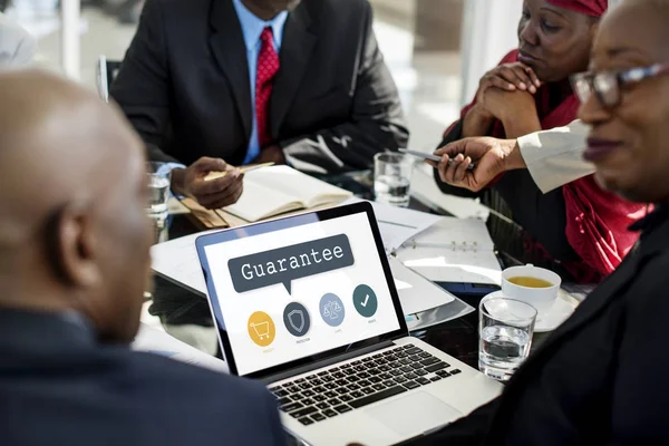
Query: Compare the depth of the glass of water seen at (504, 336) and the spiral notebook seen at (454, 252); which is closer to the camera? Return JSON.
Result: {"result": "glass of water"}
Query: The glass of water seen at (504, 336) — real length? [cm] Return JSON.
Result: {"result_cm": 11.0}
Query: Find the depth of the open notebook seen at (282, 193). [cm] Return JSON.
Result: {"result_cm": 220.8}
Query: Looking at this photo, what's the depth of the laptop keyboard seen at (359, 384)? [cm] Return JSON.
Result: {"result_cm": 168.2}
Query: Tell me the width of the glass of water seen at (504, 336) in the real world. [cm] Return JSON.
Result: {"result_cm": 7.2}
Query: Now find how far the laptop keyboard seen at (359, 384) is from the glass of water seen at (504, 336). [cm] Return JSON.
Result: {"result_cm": 21.7}
